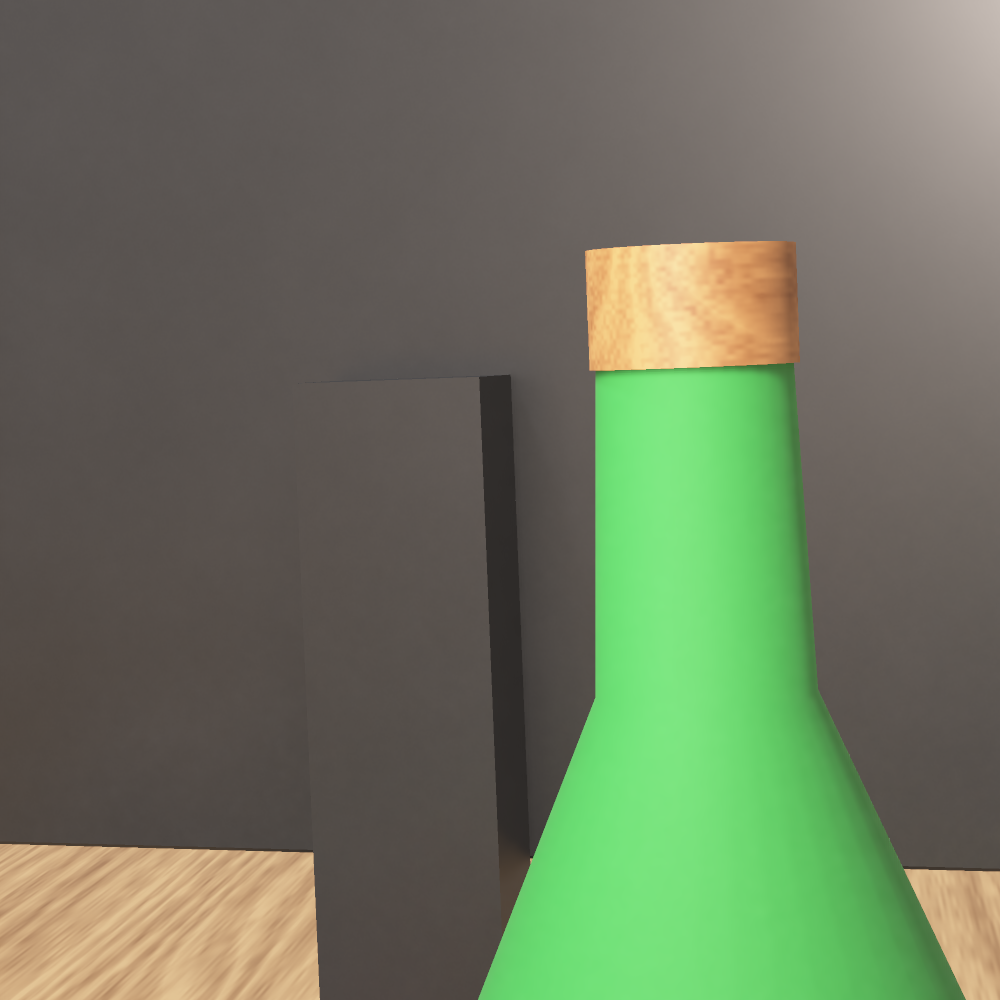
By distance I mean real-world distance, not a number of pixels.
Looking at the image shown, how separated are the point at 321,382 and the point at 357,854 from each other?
0.131m

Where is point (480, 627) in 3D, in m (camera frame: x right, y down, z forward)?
(-0.005, 0.034, 0.742)

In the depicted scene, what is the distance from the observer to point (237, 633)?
797 millimetres

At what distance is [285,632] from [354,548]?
5.0cm

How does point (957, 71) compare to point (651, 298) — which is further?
point (957, 71)

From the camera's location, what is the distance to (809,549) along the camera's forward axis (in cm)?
73.7

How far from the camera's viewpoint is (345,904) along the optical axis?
2.499 ft

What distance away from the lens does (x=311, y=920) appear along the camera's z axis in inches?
55.05

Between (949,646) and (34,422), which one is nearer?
(949,646)

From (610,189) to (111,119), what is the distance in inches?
6.07

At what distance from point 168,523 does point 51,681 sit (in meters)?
0.062

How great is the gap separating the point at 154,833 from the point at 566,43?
0.260 meters

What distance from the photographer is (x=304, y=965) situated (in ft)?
4.253

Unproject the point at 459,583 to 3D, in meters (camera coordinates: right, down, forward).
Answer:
(-0.011, 0.023, 0.744)

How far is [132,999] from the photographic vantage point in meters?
1.241

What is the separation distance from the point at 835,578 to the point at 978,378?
0.066 metres

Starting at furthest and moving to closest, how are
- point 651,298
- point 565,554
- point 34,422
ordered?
point 34,422, point 565,554, point 651,298

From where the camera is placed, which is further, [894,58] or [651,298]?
[894,58]

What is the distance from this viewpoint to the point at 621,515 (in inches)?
15.12

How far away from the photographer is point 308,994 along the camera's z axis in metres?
1.237

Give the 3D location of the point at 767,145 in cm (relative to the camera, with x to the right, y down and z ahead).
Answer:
(7.1, -9.5, 73.3)

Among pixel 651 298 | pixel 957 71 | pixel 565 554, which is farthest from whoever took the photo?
pixel 565 554

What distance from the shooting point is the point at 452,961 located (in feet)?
2.466
